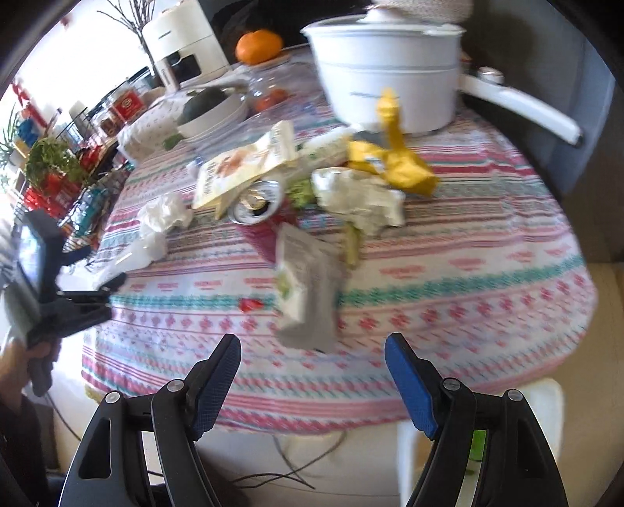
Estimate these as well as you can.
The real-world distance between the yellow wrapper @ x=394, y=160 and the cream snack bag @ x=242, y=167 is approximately 174 mm.
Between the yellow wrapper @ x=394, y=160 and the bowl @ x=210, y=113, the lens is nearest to the yellow wrapper.
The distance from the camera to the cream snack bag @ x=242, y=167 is 259 mm.
